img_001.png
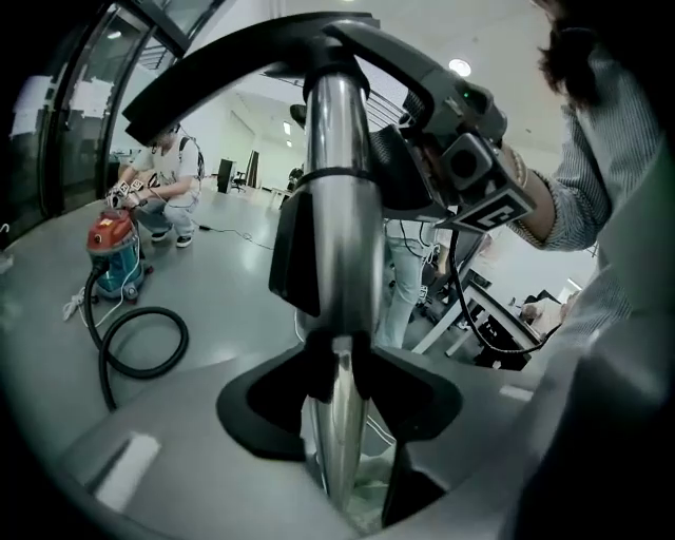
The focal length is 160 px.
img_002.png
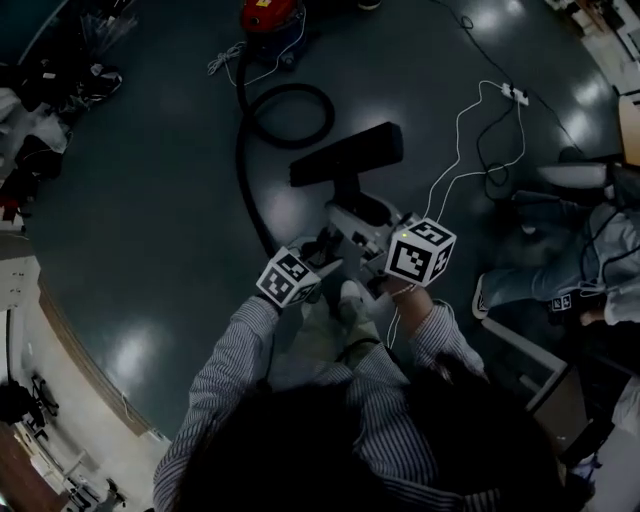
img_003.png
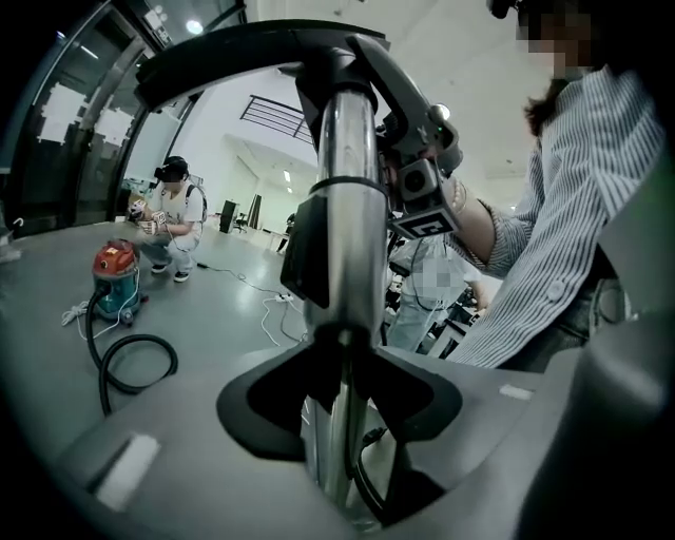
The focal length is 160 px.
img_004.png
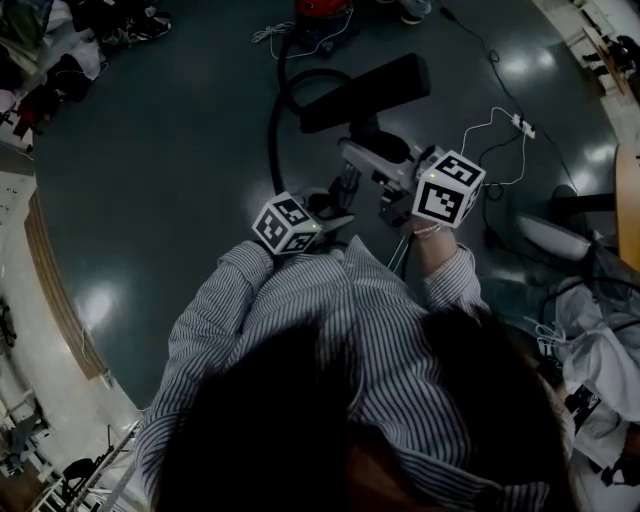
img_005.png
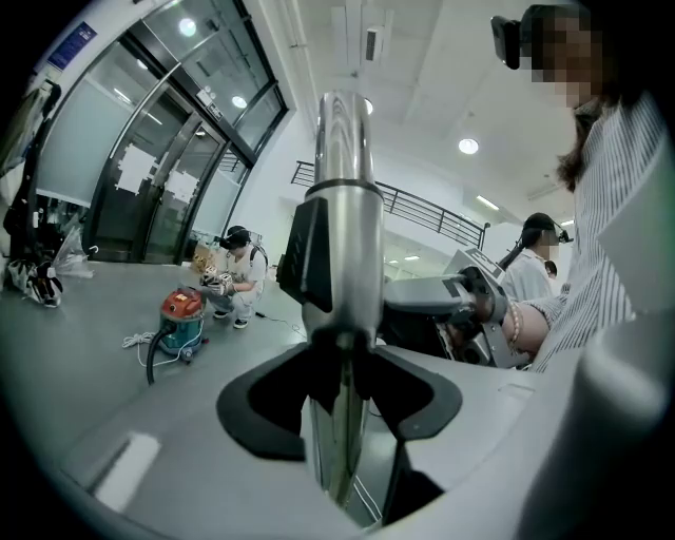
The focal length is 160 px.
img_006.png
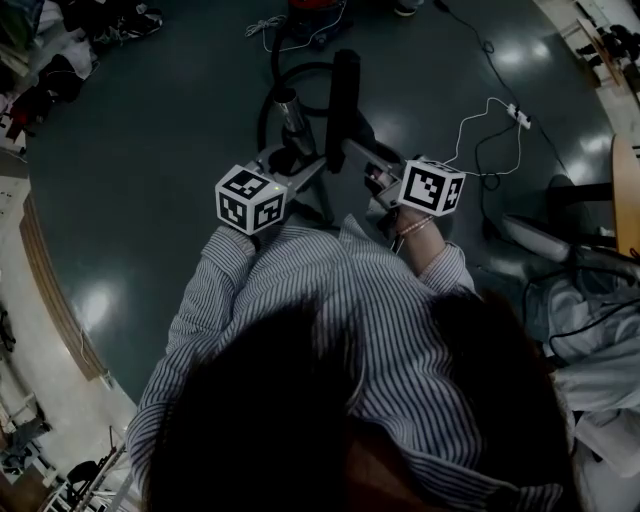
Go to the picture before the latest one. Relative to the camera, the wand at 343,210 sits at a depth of 0.09 meters.
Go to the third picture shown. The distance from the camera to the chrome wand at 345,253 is 0.09 meters.
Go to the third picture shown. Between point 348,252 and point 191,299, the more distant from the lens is point 191,299.
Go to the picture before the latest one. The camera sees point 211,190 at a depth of 2.50 meters.
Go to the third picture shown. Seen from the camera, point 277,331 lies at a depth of 1.27 meters.
